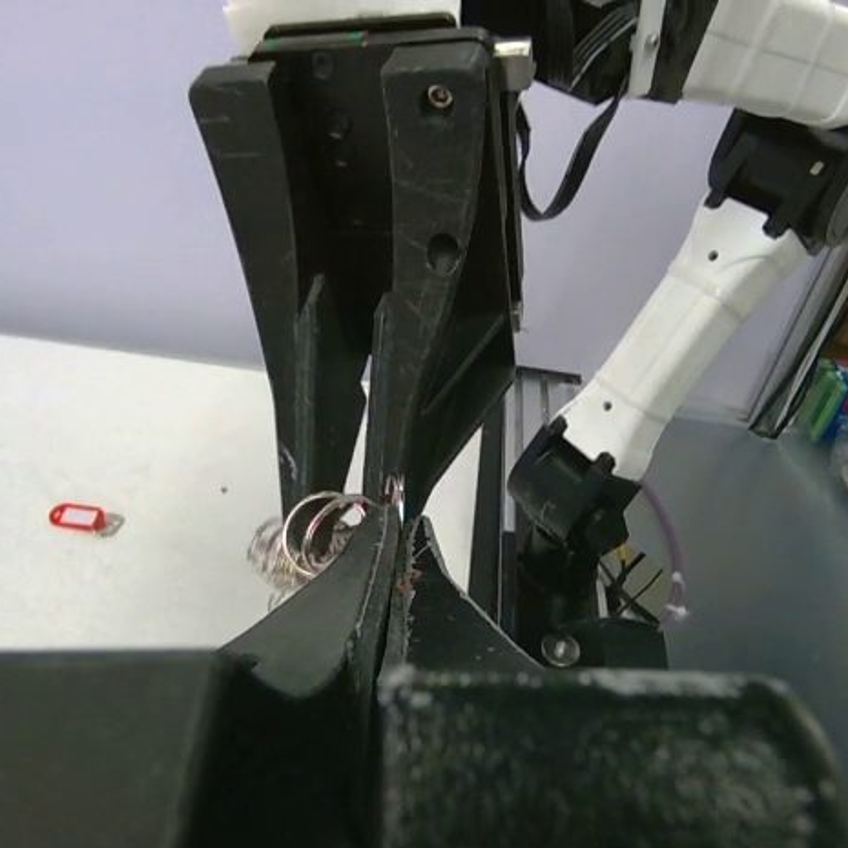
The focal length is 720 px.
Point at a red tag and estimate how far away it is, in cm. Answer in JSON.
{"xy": [84, 518], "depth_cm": 61.5}
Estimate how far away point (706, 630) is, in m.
0.59
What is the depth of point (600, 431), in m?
0.50
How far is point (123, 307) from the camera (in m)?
0.84
